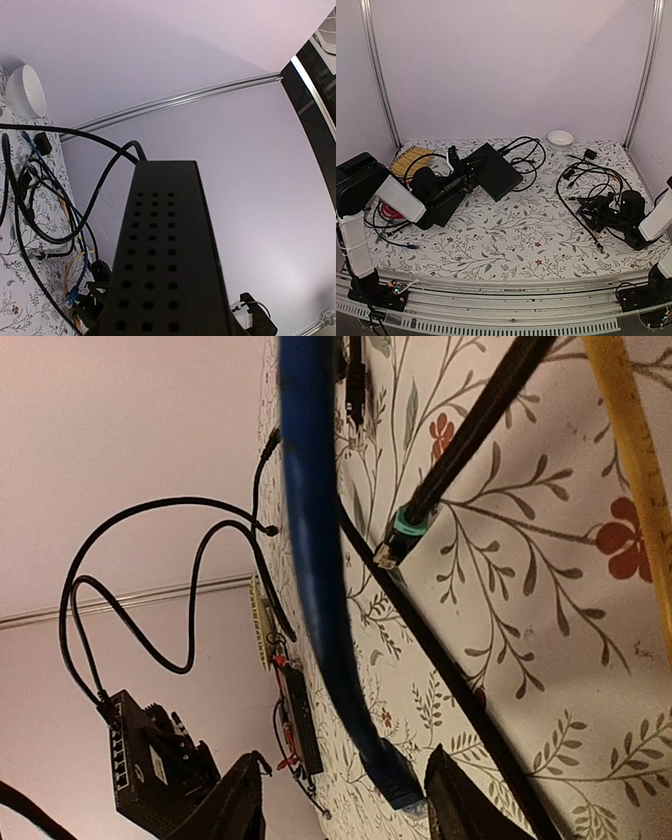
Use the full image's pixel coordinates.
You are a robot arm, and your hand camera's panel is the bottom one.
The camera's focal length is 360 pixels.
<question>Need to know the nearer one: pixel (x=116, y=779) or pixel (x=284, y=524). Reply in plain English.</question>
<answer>Pretty sure it's pixel (x=116, y=779).</answer>
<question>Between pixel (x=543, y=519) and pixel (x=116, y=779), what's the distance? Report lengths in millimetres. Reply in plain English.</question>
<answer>337 millimeters or so.</answer>
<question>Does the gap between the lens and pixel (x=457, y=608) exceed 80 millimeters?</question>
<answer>yes</answer>
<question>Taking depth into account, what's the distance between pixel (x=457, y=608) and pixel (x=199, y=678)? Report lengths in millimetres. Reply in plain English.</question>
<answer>~878 millimeters</answer>
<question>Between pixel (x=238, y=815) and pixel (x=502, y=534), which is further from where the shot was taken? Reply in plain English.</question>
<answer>My answer is pixel (x=502, y=534).</answer>
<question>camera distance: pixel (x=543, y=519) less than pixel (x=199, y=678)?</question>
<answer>yes</answer>
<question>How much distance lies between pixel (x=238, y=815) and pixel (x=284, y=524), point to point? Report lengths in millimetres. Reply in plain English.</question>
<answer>About 387 millimeters, straight-line.</answer>
